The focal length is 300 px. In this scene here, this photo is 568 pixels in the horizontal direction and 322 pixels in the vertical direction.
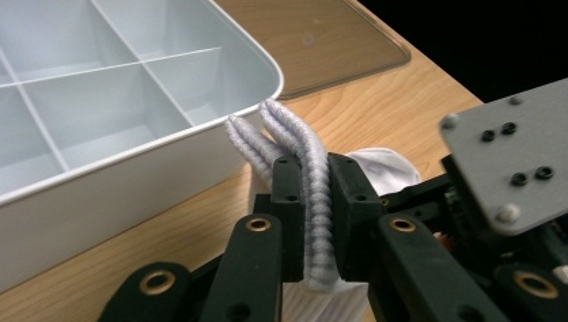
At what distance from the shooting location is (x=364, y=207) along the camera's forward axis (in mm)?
81

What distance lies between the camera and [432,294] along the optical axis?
0.053 m

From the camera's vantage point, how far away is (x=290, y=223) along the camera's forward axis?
0.082m

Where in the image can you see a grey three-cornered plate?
(512, 155)

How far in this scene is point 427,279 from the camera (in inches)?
2.24

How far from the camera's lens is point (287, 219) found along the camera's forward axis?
8.2 centimetres

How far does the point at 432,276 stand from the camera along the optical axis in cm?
5.8

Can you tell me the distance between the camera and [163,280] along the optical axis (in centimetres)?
6.2

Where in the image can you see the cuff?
(305, 175)
